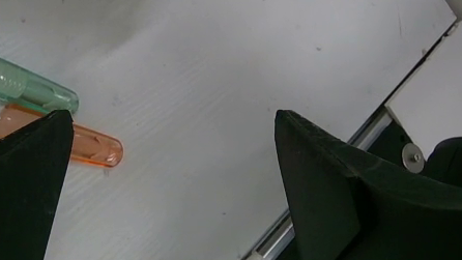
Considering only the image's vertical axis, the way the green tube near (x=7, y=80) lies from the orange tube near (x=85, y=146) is up.
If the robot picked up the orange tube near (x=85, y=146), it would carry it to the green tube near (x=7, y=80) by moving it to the left in the frame.
